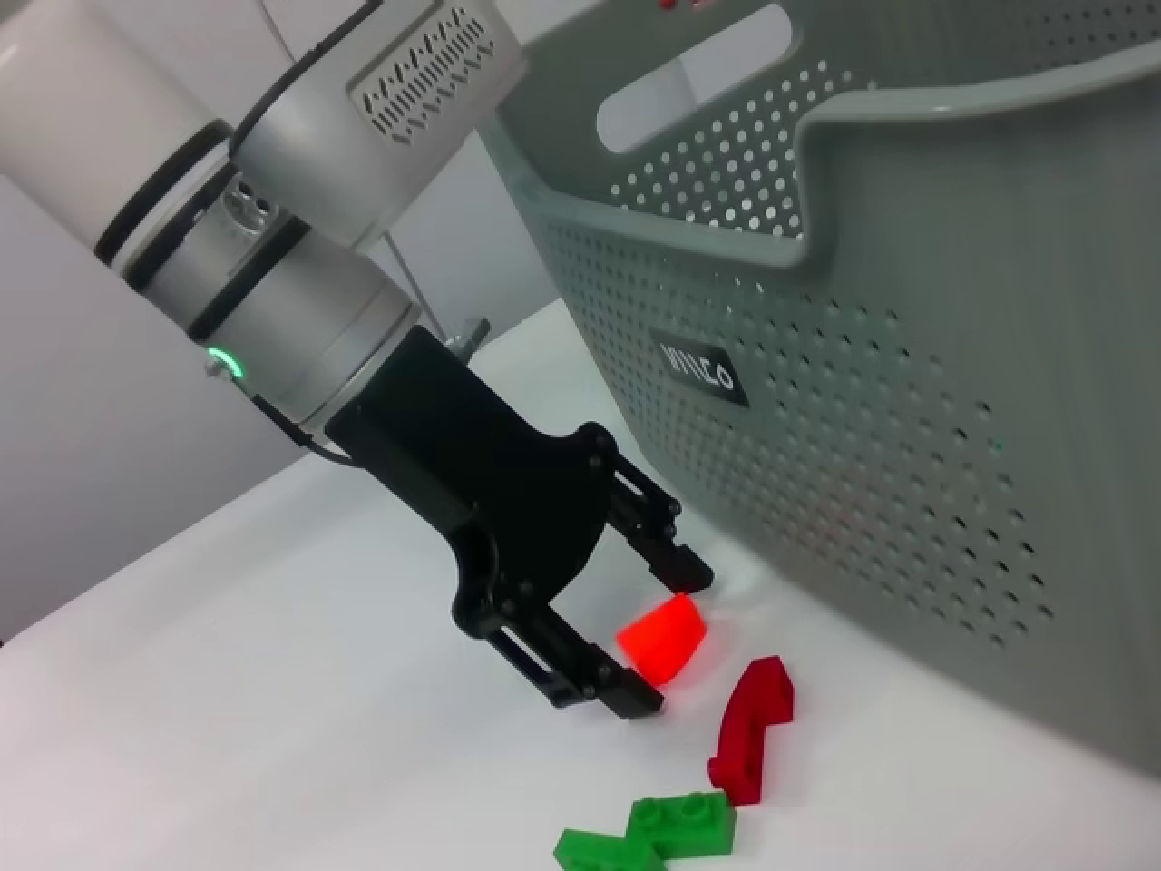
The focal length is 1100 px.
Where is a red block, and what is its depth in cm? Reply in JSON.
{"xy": [748, 728], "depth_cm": 35.2}
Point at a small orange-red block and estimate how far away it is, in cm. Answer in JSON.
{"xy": [663, 639], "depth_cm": 40.3}
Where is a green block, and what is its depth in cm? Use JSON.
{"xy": [652, 833], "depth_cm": 33.7}
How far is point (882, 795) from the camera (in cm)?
32.6
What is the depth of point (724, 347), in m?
0.336
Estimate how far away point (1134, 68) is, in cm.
17.4
